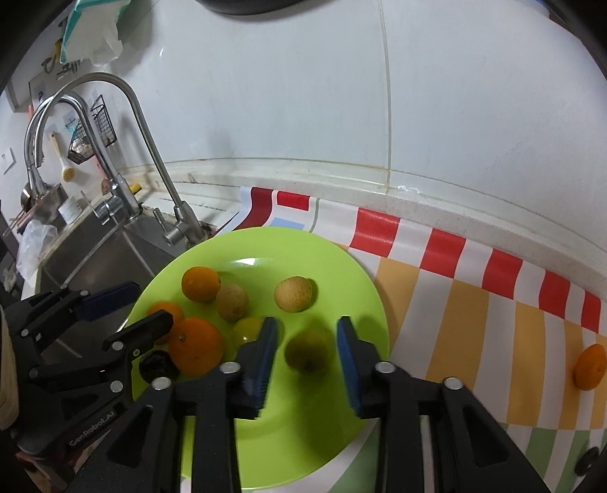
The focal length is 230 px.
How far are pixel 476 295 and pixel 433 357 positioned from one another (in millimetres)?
72

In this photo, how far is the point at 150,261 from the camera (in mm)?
287

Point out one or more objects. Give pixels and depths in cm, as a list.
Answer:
- duller green fruit (306, 350): 13.2 cm

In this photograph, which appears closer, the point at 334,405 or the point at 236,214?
the point at 334,405

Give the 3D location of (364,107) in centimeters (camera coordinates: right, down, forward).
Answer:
(4.8, -13.0, 16.3)

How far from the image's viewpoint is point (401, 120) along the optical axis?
0.509ft

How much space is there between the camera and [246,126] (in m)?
0.235

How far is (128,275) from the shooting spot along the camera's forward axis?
0.276m

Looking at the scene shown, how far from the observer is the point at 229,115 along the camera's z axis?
0.233 metres

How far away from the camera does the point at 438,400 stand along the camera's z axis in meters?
0.057

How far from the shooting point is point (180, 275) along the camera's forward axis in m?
0.203

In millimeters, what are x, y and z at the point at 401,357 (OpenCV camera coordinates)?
(64, 66, 141)

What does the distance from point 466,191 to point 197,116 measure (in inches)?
13.28

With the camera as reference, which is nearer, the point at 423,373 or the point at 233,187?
the point at 423,373

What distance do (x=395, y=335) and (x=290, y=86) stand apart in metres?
0.233

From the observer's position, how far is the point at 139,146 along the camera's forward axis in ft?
1.257

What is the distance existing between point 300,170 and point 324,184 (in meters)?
0.037

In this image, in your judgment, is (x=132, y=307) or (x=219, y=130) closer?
(x=132, y=307)
